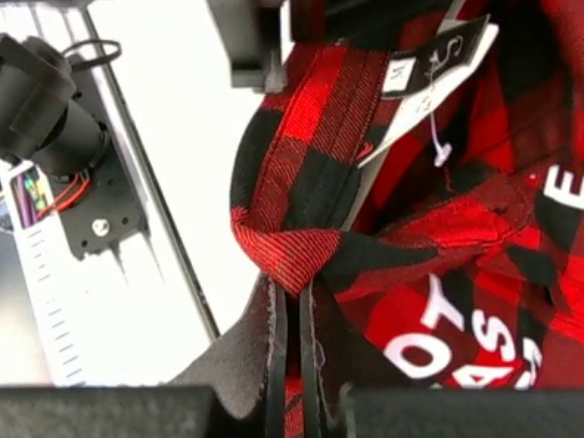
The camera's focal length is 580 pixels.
**In this picture, how far from the camera is pixel (443,27) (millimetres)? Return JSON.**
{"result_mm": 186}

**So is pixel (133,208) further from the camera than 1000 mm, would you say? Return JSON.**
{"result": false}

**Given pixel (58,316) and pixel (366,270), return the one farther from the camera. Return JSON.**
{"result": "pixel (58,316)"}

**So how far away from us is pixel (235,15) in this picture (millimetres)? Return JSON.**
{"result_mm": 128}

**How much is the distance from pixel (133,208) to pixel (366,270) (millimetres)? Return JSON.**
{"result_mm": 374}

**Depth comparison between pixel (123,339) and pixel (574,260): which is farther? Return JSON.**
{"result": "pixel (123,339)"}

**Can you measure pixel (235,15) to pixel (123,339) (millimetres)? Return JSON.**
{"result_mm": 383}

